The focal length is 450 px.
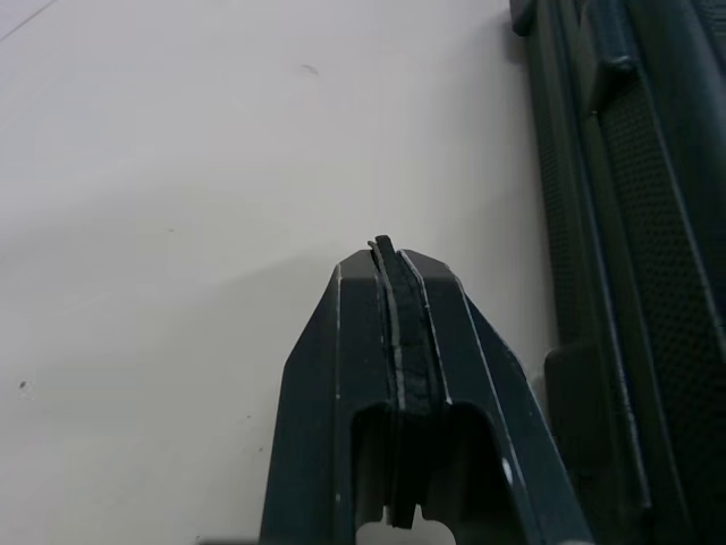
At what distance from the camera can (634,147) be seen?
8.9cm

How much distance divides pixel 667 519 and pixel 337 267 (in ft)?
0.213

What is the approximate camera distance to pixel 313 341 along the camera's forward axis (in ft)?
0.213

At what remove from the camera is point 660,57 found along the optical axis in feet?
0.291

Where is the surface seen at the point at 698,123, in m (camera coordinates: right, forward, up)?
(0.059, 0.078, 0.026)

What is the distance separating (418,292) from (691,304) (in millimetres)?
45

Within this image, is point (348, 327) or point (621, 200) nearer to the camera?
point (348, 327)

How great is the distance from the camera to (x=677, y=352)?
0.070 meters

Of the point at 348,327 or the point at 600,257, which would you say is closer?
the point at 348,327

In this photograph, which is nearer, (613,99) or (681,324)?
(681,324)

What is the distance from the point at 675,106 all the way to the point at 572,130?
2.6 cm

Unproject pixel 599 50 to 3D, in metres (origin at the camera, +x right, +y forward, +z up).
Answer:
(0.052, 0.096, 0.048)

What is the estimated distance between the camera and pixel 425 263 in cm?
7.7

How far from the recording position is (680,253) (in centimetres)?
7.5

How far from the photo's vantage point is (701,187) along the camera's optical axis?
7.3cm

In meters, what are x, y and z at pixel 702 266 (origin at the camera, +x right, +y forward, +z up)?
(0.055, 0.071, 0.001)

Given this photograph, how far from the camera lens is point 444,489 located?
0.062m

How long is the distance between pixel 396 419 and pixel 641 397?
4.6 centimetres

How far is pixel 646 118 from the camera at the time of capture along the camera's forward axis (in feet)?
0.287

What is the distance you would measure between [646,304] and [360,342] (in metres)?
0.054
